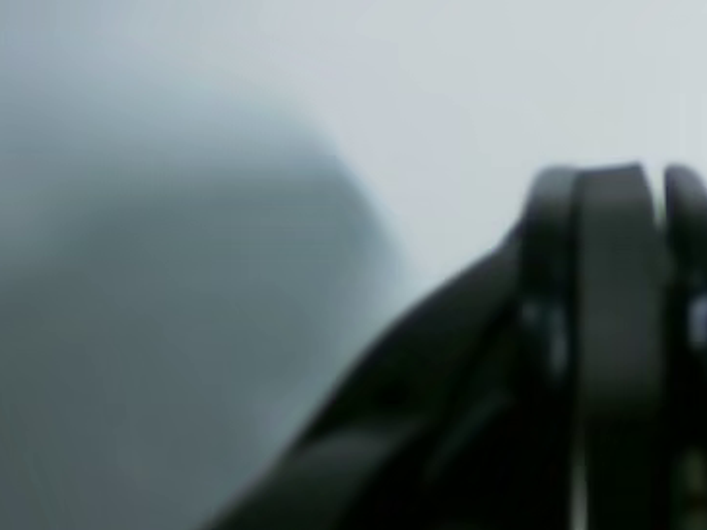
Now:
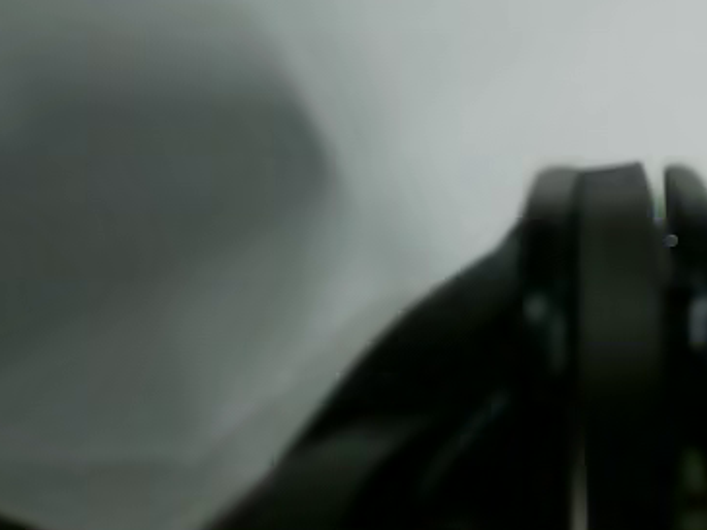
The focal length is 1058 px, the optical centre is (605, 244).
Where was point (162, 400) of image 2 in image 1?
out of view
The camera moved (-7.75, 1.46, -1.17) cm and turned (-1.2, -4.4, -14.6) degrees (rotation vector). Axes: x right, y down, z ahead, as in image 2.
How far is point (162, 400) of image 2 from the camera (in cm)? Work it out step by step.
Same point in image 1: out of view, so can't triangulate
Depth by eye ≈ 19.0 cm
